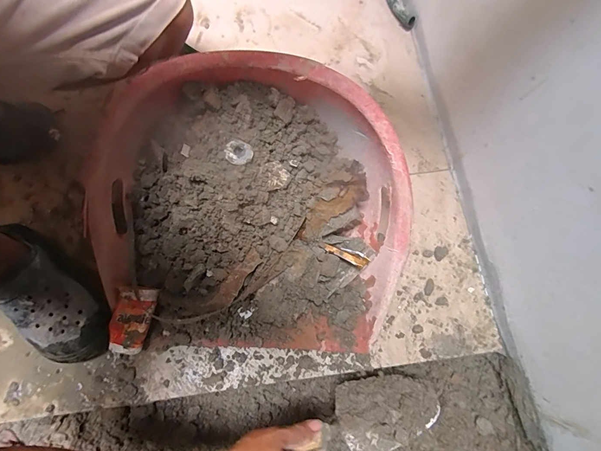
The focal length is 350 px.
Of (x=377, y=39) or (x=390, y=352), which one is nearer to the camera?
(x=390, y=352)

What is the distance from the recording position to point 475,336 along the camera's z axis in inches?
21.21

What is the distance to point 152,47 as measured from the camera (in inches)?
18.12

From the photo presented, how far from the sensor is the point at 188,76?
454 mm

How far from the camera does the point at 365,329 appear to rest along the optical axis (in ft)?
1.70

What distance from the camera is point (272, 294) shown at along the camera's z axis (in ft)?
1.60

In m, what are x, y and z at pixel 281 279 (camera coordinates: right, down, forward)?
(-0.028, 0.078, 0.501)

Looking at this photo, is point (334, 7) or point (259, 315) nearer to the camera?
point (259, 315)

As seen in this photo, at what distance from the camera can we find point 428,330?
53.8 centimetres

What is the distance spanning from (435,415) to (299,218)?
32.0cm

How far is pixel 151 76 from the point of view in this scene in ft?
1.43

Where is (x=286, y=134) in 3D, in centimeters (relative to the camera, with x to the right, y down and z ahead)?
(-2.1, -12.9, 49.4)

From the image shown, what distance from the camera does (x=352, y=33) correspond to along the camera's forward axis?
2.204 feet

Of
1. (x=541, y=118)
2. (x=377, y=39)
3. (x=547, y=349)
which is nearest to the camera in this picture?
(x=541, y=118)

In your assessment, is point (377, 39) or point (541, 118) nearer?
point (541, 118)

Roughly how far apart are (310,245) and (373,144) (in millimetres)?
169

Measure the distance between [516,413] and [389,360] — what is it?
0.20 metres

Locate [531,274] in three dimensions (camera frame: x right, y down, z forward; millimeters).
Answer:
(293, 62, 456)

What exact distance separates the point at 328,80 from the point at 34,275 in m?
0.47

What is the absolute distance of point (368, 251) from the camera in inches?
20.81

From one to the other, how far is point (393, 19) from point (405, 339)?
59.2 centimetres

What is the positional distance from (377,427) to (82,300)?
17.42 inches

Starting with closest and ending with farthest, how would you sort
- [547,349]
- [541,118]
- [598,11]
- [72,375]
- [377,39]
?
[598,11] → [541,118] → [547,349] → [72,375] → [377,39]
